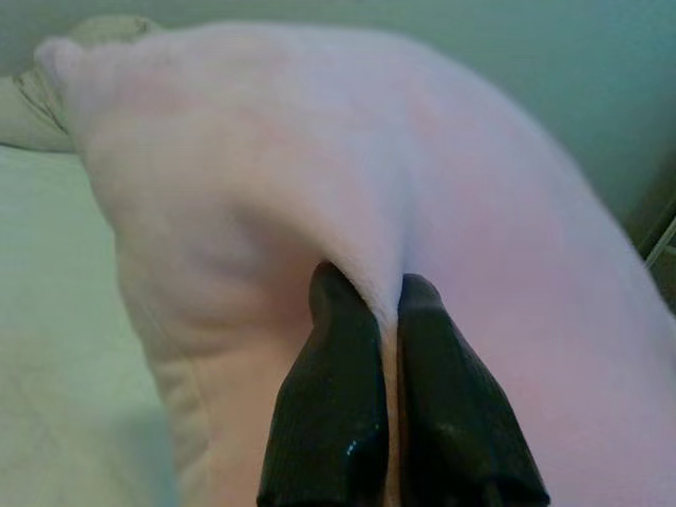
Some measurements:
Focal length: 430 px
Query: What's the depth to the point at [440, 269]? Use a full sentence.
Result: Seen from the camera, the point at [440, 269] lies at a depth of 123 mm.
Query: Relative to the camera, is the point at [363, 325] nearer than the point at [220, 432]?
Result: yes
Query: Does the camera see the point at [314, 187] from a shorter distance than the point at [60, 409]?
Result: yes
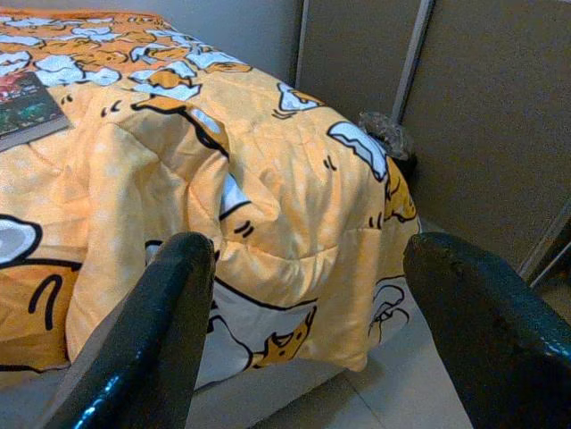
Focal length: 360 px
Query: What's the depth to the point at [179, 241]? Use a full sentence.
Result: Seen from the camera, the point at [179, 241] lies at a depth of 88 mm.
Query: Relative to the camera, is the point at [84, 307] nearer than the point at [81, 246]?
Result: yes
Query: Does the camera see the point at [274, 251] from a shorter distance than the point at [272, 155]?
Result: yes
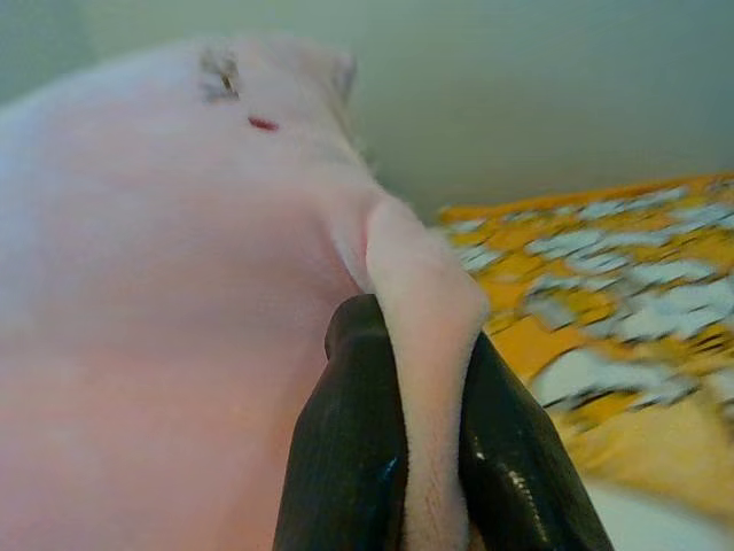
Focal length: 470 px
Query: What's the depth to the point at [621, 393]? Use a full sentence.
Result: Seen from the camera, the point at [621, 393] lies at a depth of 427 mm.
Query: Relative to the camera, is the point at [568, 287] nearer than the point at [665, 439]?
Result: no
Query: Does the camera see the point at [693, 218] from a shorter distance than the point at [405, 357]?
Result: no
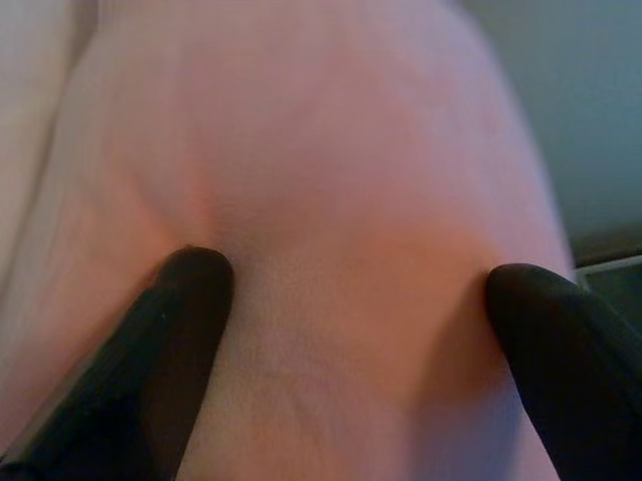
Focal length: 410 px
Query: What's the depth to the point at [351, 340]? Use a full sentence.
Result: Seen from the camera, the point at [351, 340] lies at a depth of 91 mm.
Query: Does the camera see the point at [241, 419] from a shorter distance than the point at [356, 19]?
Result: yes
